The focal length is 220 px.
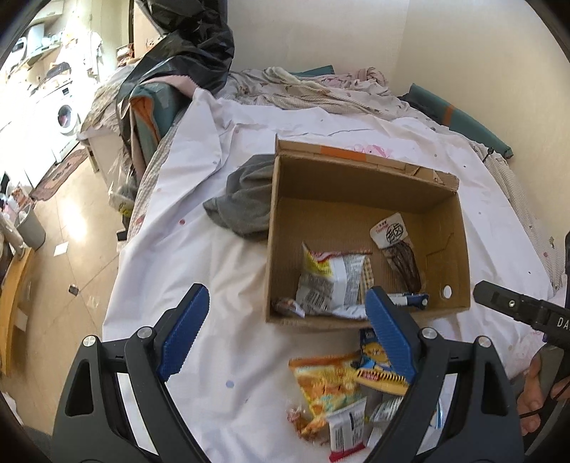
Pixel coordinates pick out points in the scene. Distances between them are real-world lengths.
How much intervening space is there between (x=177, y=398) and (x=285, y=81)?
1.292 meters

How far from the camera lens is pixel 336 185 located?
29.6cm

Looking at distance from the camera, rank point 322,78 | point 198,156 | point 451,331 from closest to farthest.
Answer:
1. point 451,331
2. point 198,156
3. point 322,78

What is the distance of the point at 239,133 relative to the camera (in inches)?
20.56

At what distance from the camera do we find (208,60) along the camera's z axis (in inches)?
22.96

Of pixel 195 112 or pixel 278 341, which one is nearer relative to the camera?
pixel 278 341

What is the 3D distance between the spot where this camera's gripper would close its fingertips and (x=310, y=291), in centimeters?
15.2

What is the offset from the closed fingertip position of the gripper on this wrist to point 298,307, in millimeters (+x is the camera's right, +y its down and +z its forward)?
(13, 48, 90)

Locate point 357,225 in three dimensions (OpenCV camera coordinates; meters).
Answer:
(0.112, -0.005, 0.333)

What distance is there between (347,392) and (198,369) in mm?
171

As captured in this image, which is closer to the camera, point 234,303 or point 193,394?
point 193,394

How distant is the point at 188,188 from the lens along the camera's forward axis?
383 millimetres

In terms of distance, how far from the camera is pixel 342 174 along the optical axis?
26.9 cm

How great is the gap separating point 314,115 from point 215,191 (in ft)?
1.830

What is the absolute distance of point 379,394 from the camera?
0.665 feet

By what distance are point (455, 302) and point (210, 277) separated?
369 mm

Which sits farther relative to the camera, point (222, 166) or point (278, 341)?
point (222, 166)

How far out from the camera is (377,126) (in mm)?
749

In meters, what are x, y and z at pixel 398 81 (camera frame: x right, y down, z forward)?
(0.941, -1.238, 1.366)

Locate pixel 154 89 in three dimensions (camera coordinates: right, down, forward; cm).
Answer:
(-28.8, -30.5, 34.3)

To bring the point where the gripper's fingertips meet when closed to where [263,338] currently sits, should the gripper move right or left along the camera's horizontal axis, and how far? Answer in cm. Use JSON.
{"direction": "left", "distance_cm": 2.9}

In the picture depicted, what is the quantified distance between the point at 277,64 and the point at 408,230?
1.577 meters

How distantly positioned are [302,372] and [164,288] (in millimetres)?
221

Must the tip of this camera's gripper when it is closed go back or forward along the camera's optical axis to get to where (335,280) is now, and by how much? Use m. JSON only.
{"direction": "forward", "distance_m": 0.111}

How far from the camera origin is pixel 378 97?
35.69 inches

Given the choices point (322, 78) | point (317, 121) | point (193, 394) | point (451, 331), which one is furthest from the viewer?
point (322, 78)

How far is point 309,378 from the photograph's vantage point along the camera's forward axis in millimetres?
191
